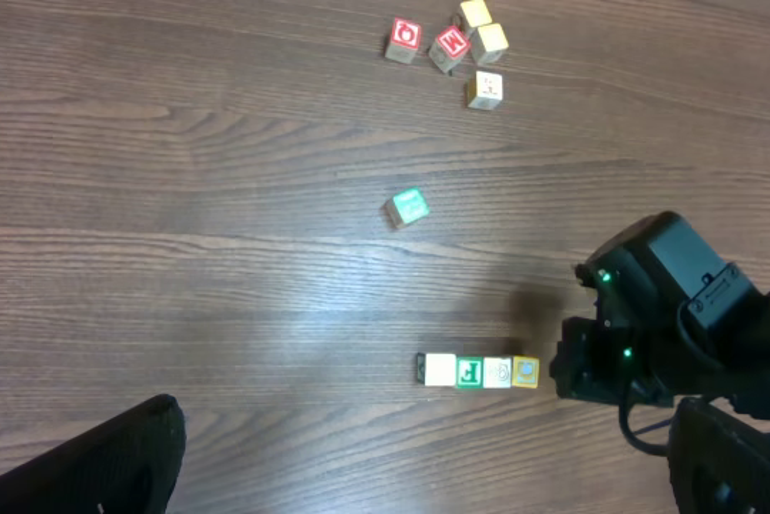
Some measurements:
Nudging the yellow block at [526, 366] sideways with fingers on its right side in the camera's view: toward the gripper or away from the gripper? toward the gripper
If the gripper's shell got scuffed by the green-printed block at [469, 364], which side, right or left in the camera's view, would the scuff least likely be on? left
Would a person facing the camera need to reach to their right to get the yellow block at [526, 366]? no
